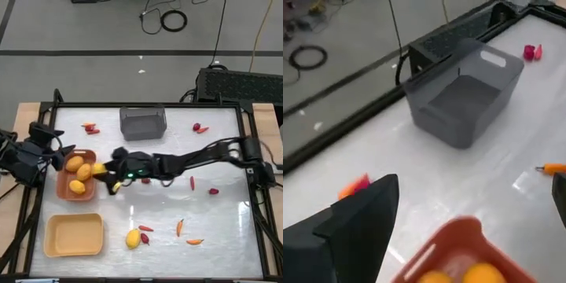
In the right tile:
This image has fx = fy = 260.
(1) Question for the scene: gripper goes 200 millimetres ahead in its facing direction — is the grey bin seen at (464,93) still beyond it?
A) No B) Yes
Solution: B
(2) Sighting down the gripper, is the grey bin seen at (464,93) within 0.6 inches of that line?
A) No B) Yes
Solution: A
